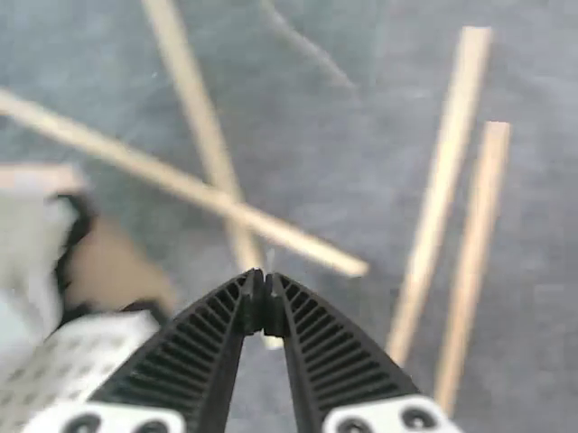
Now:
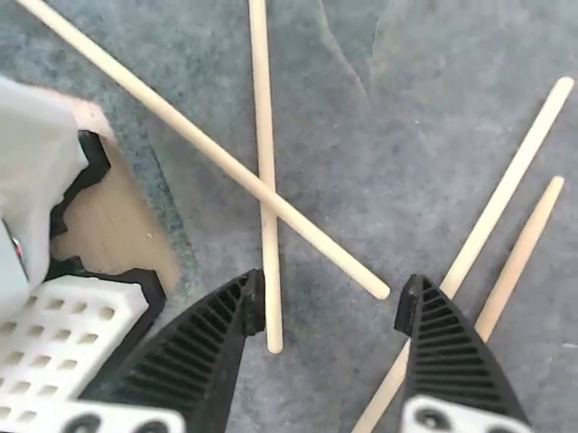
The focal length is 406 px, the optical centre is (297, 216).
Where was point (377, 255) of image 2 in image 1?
[345, 238]
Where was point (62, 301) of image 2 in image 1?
[79, 342]
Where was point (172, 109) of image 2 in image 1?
[134, 154]
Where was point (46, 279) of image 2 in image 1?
[60, 326]
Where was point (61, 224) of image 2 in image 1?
[66, 277]
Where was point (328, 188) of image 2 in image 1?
[286, 189]
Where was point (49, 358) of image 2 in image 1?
[78, 393]
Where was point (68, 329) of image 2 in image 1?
[88, 365]
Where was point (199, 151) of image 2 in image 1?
[166, 184]
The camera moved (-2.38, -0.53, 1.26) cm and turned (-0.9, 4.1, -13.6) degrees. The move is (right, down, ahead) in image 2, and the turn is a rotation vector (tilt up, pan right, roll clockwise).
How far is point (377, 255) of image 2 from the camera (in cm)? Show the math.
Match in image 1: (345, 238)
Lens distortion: small
Corrected for the turn = (345, 238) rotated by (0.9, -4.1, 13.6) degrees = (310, 239)
Disparity in x = 310 − 377 = -67 px
Pixels from centre = 310 − 297 = 13 px
Depth = (focal length × move right − pixels from centre × move ahead) / disparity = (406 × (-2.38) − 13 × 1.26) / (-67) = (-966.28 − 16.38) / (-67) = -982.66 / (-67) = 14.7 cm
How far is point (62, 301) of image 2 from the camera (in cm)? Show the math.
Match in image 1: (79, 342)
Lens distortion: small
Corrected for the turn = (79, 342) rotated by (0.9, -4.1, 13.6) degrees = (17, 280)
Disparity in x = 17 − 62 = -45 px
Pixels from centre = 17 − 297 = -280 px
Depth = (focal length × move right − pixels from centre × move ahead) / disparity = (406 × (-2.38) − (-280) × 1.26) / (-45) = (-966.28 − (-352.8)) / (-45) = -613.48 / (-45) = 13.6 cm
